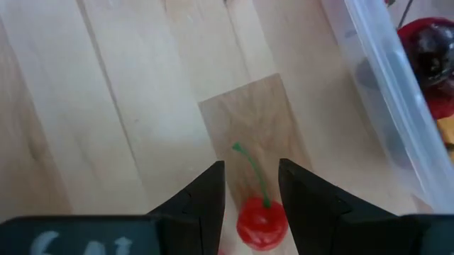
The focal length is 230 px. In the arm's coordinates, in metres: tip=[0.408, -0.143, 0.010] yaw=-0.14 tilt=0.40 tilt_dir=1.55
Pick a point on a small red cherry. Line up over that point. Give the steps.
Small red cherry: pixel (262, 222)
Where the gripper would land: (249, 166)
Error right in the image ≈ 0.006 m
Error up in the image ≈ -0.025 m
Image right, in the arm's axes = (cos(yaw), sin(yaw)) = (cos(-0.14), sin(-0.14)) = (0.990, -0.140)
Image up, in the arm's axes = (-sin(yaw), cos(yaw)) = (0.140, 0.990)
Move = error right × image right + error up × image up = 0.006 × (0.990, -0.140) + (-0.025) × (0.140, 0.990) = (0.002, -0.026) m
Target = tip + move = (0.408, -0.143) + (0.002, -0.026) = (0.410, -0.169) m
Length of the move = √(0.002² + (-0.026)²) = 0.026 m
Lined up already (within 0.02 m)? 0.026 ≥ 0.02, so no
